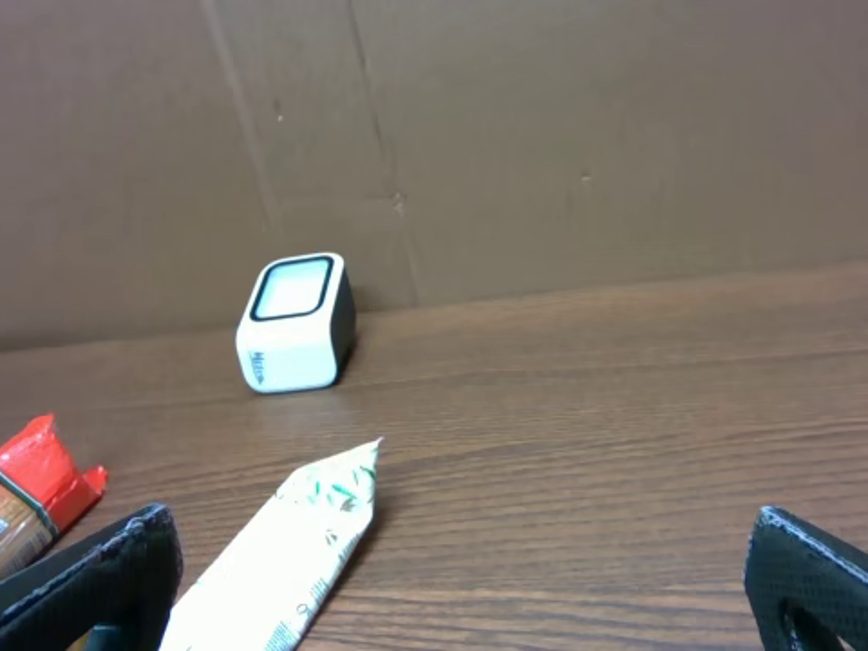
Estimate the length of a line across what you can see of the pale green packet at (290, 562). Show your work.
Real size ≈ 5.5 cm
Endpoints: (247, 525), (326, 594)
Size in the image = sqrt((326 - 247)^2 + (594 - 525)^2) = 105 px
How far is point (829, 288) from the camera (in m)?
0.52
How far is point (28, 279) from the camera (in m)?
0.73
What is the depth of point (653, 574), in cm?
29.3
